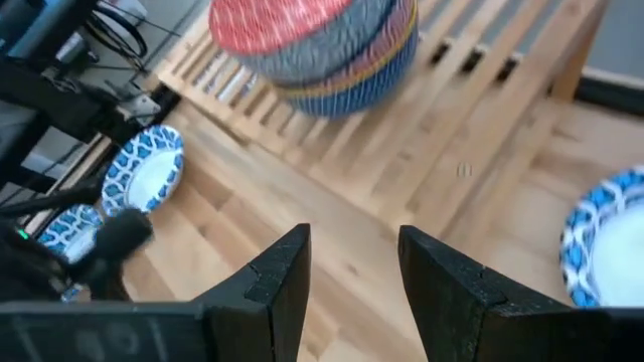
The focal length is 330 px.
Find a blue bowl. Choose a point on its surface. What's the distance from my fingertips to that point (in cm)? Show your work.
Where the fingertips would meet: pixel (357, 238), depth ≈ 10.9 cm
Blue bowl: pixel (334, 105), depth ≈ 22.7 cm
Forward = object depth − fingertip depth = 22.7 − 10.9 = 11.8 cm
Right of the fingertips ≈ -0.5 cm
Down from the fingertips ≈ -7.3 cm
Total distance = √(forward² + right² + down²) = √(11.8² + (-0.5)² + (-7.3)²) = 13.9 cm
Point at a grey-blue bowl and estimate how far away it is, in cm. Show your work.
Position in the image: (314, 56)
Opposite edges: (257, 72), (384, 21)
Size in the image = √((384 − 257)² + (72 − 21)²) = 137 px
Physical size ≈ 8.0 cm
Distance = focal length × physical size / size in the image = 330 × 8.0 / 137 = 19.3 cm
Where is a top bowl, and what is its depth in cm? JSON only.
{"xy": [294, 39], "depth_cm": 17.0}
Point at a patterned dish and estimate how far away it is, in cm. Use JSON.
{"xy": [602, 251], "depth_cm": 29.2}
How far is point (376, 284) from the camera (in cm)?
37.3
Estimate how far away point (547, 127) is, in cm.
36.5
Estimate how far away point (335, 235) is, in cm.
41.9
